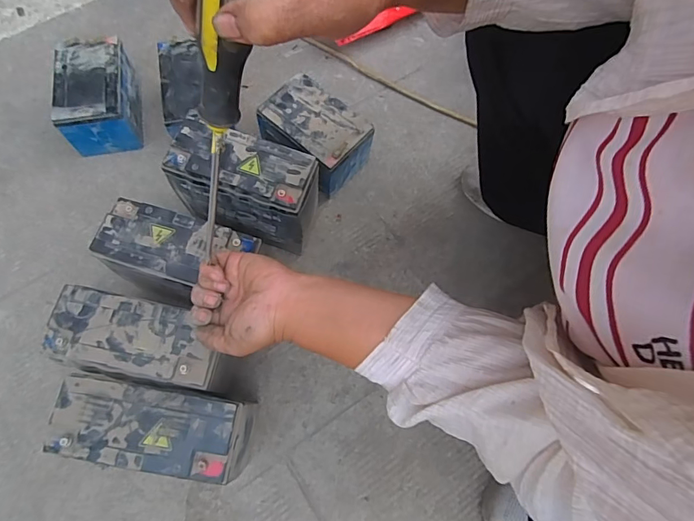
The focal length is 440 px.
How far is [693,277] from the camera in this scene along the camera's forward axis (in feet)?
0.672

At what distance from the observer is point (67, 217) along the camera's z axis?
67.4 centimetres

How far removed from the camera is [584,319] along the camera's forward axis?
24.6 cm

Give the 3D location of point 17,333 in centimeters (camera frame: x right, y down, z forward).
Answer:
(-47.3, 10.4, 61.5)

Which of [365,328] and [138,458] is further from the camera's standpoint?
[138,458]

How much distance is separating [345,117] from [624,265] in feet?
1.597

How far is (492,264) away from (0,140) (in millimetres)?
844

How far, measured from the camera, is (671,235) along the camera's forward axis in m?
0.226

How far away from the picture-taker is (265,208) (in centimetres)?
53.4

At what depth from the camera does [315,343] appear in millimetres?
368

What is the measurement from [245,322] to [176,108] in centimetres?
41.8

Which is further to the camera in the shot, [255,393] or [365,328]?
[255,393]

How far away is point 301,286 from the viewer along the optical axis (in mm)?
370

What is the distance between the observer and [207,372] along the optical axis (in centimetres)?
45.8

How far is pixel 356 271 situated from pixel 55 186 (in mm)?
510

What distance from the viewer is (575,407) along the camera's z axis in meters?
0.224

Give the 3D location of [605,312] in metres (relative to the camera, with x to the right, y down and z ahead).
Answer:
(0.128, 0.026, 0.230)

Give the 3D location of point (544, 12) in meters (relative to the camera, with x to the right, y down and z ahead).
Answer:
(0.133, -0.167, 0.296)

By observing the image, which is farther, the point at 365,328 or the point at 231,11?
the point at 365,328

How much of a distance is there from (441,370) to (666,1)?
244 mm

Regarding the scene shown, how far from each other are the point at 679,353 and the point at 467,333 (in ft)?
0.463

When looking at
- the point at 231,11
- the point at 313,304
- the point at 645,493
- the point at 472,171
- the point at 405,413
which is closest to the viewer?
the point at 645,493

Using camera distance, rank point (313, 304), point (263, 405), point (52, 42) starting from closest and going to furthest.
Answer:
1. point (313, 304)
2. point (263, 405)
3. point (52, 42)
